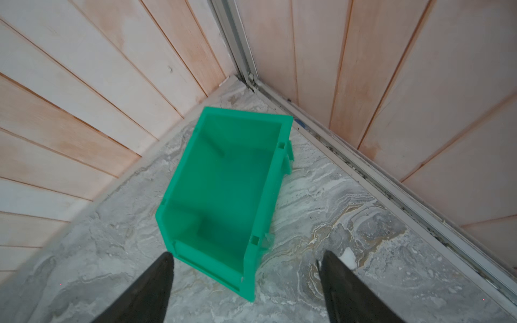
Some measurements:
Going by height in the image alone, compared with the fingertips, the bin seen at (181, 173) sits higher.
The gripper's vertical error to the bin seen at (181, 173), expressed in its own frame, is 1 inch down.
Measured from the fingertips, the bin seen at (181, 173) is 6 inches away.
